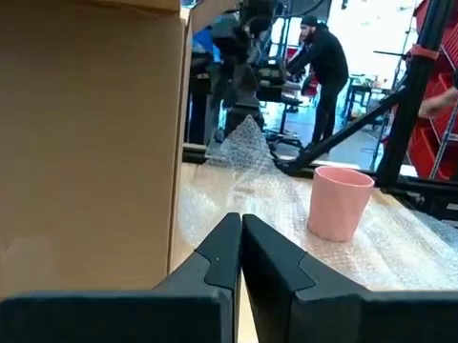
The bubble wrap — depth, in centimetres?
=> 47.2
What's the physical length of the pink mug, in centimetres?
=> 12.3
